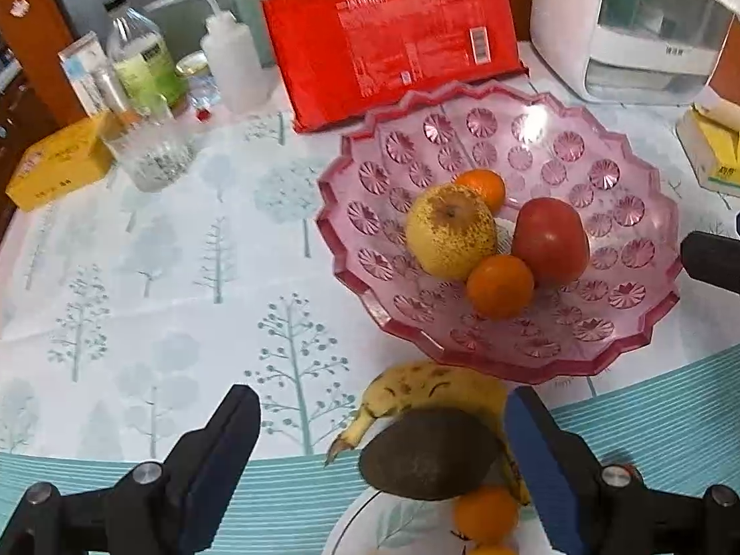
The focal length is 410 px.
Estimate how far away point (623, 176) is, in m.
0.30
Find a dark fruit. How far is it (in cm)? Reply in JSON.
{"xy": [436, 453], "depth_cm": 21.2}
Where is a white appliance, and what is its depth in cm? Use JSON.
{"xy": [636, 39], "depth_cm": 32.0}
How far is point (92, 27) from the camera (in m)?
0.40
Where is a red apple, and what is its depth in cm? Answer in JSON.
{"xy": [551, 240], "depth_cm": 26.2}
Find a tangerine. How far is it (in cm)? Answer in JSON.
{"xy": [503, 282], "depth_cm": 25.8}
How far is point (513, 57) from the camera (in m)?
0.42
